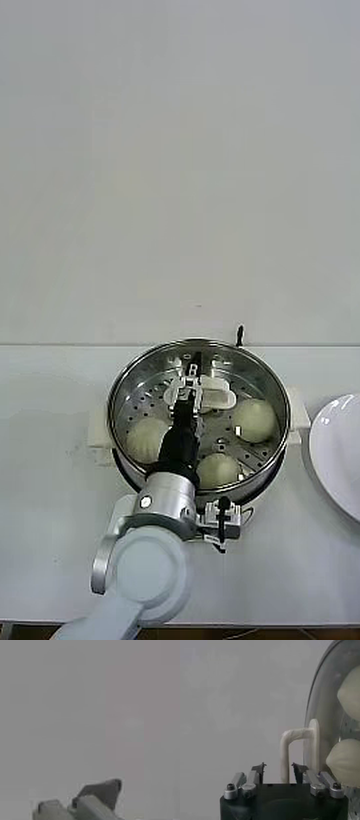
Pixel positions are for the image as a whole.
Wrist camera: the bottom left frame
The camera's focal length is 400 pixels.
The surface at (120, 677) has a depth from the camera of 55.0 centimeters.
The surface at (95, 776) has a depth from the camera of 55.6 centimeters.
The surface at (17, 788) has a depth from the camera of 55.1 centimeters.
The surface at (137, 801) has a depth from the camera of 56.5 centimeters.
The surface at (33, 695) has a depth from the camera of 54.2 centimeters.
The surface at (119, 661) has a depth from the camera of 54.8 centimeters.
